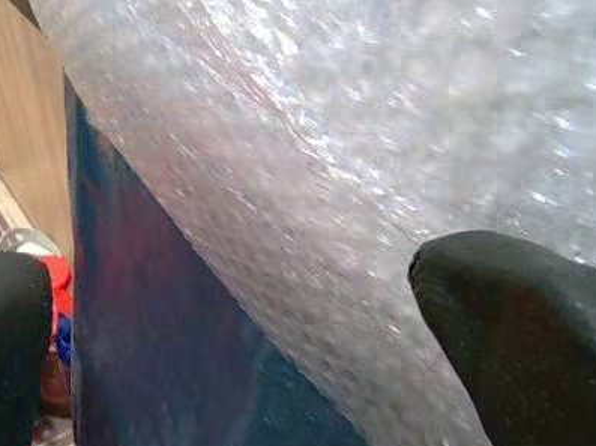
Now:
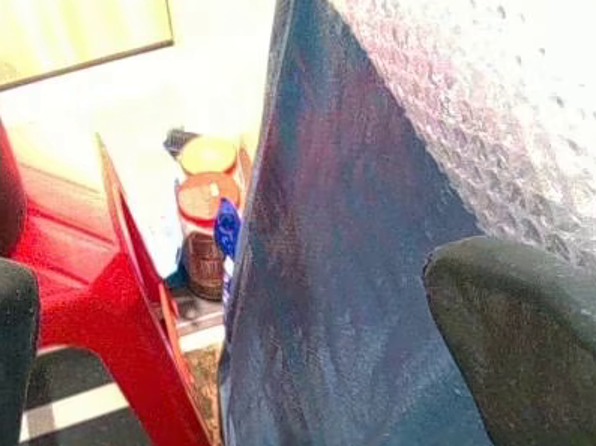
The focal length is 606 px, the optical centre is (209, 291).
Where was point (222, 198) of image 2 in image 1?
[60, 314]
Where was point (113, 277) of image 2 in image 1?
out of view
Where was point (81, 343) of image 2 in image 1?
out of view
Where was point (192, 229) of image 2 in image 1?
hidden
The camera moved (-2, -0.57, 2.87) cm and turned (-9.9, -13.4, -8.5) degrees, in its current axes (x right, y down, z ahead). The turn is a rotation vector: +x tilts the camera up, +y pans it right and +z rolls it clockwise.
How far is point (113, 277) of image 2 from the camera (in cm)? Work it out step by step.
Match in image 1: out of view, so can't triangulate
Estimated depth ≈ 48.8 cm
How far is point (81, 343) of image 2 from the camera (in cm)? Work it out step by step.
Match in image 1: out of view, so can't triangulate
Estimated depth ≈ 51.4 cm
